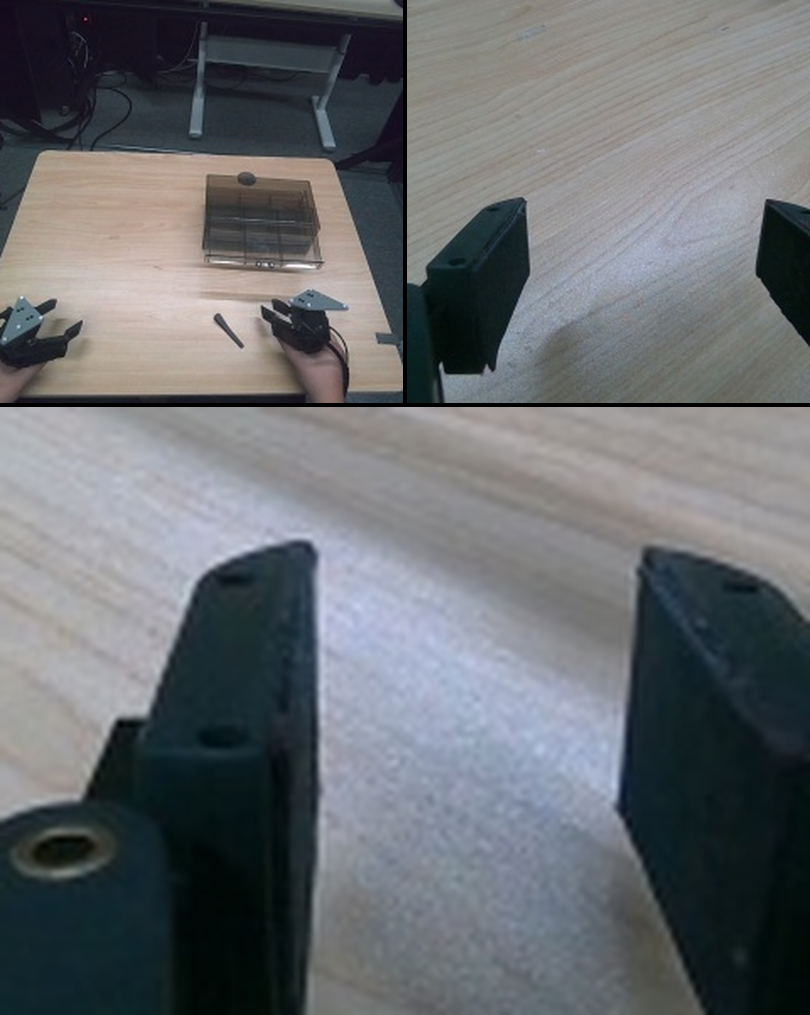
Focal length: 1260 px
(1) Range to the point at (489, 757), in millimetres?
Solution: 122
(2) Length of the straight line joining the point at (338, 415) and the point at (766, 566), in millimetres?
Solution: 51
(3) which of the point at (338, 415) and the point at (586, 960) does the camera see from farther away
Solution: point at (338, 415)
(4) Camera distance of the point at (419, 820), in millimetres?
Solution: 119
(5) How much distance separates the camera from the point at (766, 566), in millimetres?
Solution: 130
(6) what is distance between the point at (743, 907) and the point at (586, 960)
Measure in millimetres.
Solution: 36
